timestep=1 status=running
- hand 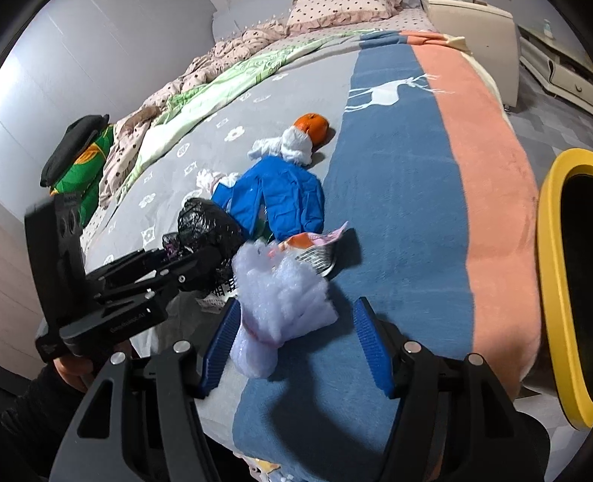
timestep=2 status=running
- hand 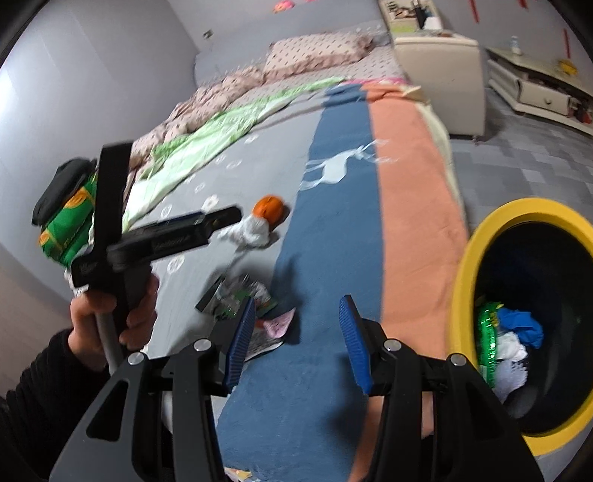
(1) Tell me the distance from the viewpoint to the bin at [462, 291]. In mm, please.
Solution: 155mm
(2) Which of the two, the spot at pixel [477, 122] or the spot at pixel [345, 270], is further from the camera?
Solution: the spot at pixel [477, 122]
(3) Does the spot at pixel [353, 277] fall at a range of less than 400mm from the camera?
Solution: yep
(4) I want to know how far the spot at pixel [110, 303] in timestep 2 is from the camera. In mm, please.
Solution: 147mm
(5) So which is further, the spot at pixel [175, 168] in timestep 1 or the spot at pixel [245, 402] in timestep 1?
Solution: the spot at pixel [175, 168] in timestep 1
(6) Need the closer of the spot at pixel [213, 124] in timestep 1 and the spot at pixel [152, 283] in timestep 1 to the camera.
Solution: the spot at pixel [152, 283] in timestep 1
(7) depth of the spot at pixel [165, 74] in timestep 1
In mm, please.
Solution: 1395mm
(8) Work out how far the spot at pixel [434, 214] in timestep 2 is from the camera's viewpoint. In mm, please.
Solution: 245mm
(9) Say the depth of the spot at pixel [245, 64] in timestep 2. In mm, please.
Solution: 1634mm
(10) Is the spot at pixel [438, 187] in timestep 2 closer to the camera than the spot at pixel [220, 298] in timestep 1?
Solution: nope
